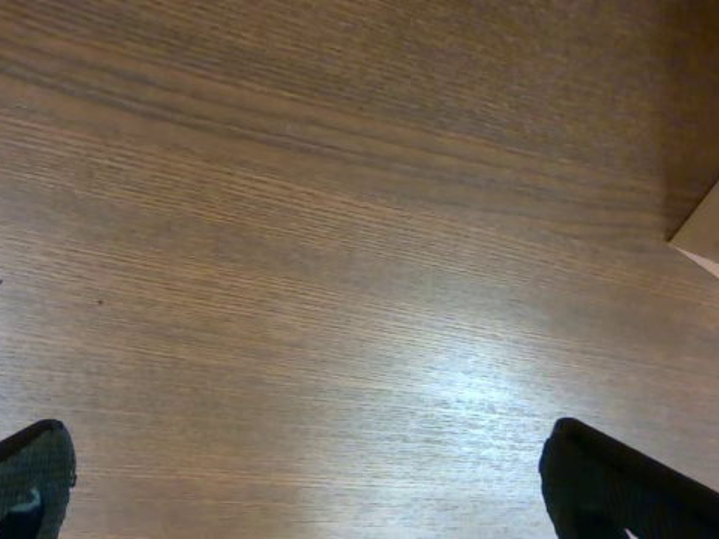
Input: Along the viewing direction, how far away is the spot at pixel 303,274?
Output: 22.4 cm
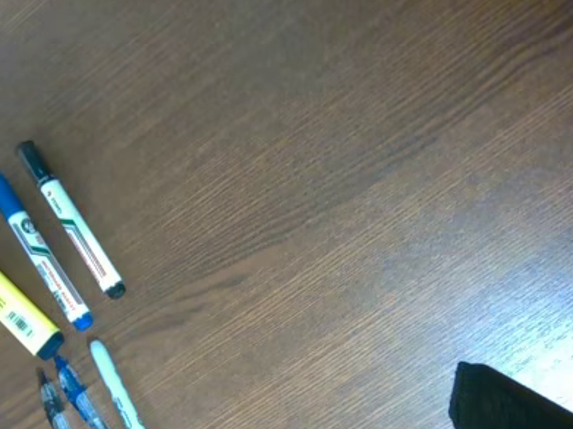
Input: Along the viewing direction, how far away is the spot at pixel 101,289?
Output: 34.2 cm
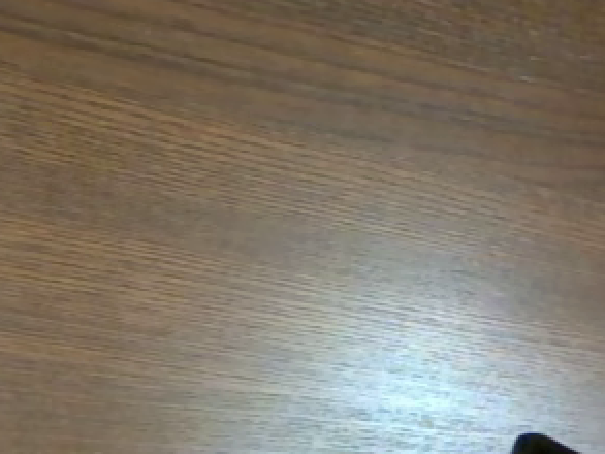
Input: Along the viewing direction, how far away is the spot at pixel 564,157?
Output: 26.1 cm
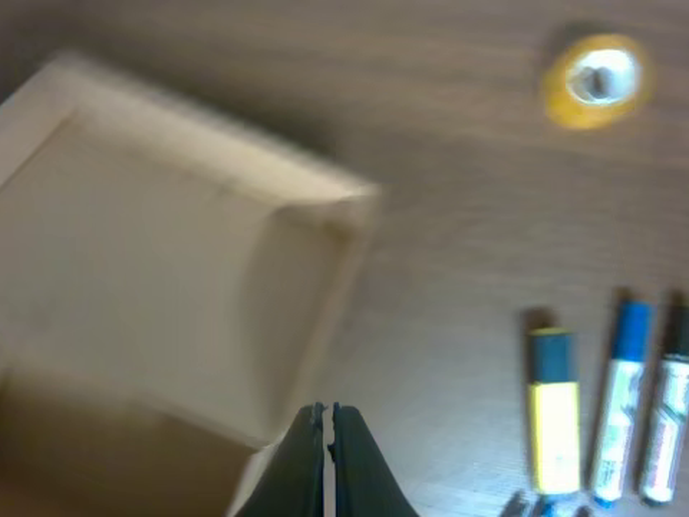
Input: Along the viewing direction, how far away is the spot at pixel 645,129?
Output: 32.0 cm
